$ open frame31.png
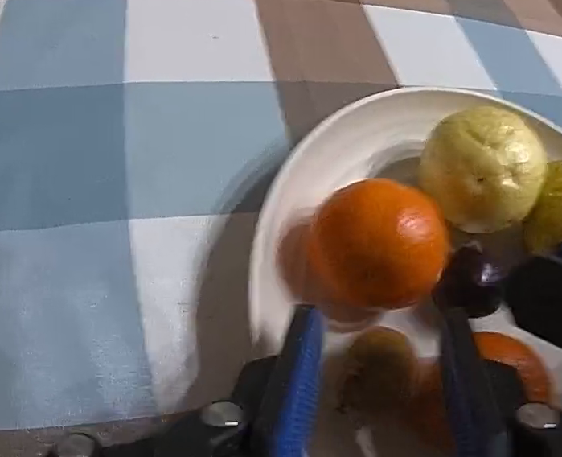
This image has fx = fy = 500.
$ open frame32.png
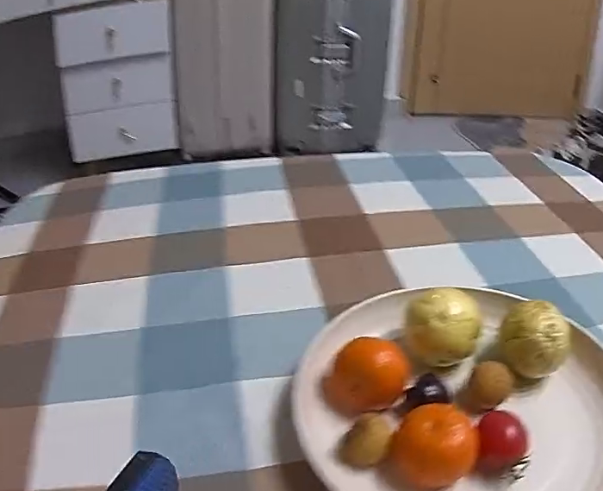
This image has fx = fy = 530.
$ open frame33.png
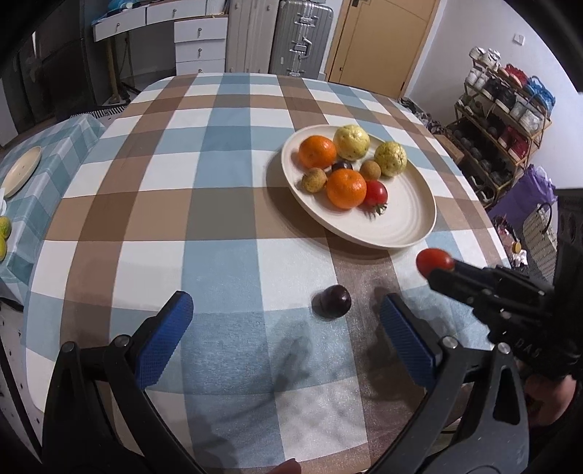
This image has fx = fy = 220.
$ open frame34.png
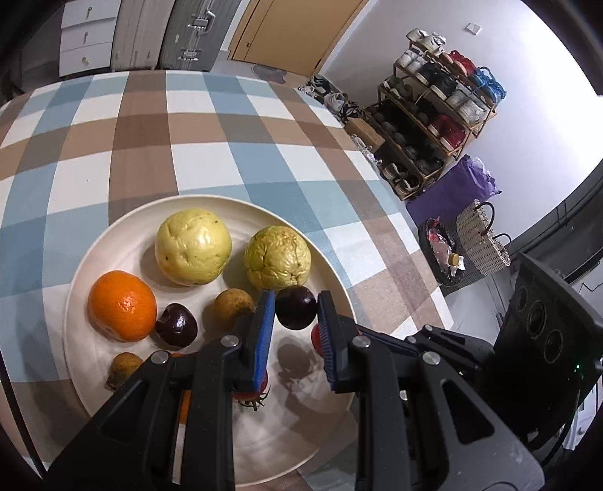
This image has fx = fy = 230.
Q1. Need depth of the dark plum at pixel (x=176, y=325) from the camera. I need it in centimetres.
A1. I'd estimate 11.0 cm.

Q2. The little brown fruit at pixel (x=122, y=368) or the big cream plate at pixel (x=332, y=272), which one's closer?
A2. The little brown fruit is closer.

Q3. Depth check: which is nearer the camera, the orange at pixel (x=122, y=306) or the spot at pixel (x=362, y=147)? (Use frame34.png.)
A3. The orange at pixel (x=122, y=306), it seems.

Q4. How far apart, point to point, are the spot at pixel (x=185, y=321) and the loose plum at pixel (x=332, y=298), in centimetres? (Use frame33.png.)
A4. That's roughly 10.4 cm.

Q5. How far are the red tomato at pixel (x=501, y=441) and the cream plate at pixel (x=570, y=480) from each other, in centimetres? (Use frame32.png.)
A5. About 5.2 cm.

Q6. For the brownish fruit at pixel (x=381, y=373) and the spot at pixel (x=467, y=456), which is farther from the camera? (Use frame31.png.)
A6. That would be the brownish fruit at pixel (x=381, y=373).

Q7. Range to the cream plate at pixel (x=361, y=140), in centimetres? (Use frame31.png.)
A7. Its depth is about 18.1 cm.

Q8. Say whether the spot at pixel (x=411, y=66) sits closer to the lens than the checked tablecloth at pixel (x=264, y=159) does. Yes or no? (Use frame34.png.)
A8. No

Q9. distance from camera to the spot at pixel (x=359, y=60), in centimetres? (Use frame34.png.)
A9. The depth is 163.6 cm.

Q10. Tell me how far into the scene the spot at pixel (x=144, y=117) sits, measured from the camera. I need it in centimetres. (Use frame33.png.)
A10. Roughly 29.5 cm from the viewpoint.

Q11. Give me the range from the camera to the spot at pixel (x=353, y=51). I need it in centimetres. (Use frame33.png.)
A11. Somewhere near 155.1 cm.

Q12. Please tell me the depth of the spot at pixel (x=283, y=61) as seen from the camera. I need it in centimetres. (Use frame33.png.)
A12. Its depth is about 120.8 cm.

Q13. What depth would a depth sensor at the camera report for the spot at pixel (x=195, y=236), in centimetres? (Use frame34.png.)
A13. Its depth is about 11.5 cm.

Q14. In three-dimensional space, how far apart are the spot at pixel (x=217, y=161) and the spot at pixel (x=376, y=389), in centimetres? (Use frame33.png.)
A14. About 28.5 cm apart.

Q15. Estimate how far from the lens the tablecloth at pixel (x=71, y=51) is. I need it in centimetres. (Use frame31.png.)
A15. 19.4 cm or so.

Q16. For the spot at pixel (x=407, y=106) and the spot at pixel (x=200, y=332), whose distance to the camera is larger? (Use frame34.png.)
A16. The spot at pixel (x=407, y=106) is the farther one.

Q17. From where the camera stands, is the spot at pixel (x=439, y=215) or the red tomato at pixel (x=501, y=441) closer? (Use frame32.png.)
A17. The red tomato at pixel (x=501, y=441) is closer to the camera.

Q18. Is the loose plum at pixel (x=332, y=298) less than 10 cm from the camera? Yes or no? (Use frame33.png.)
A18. No

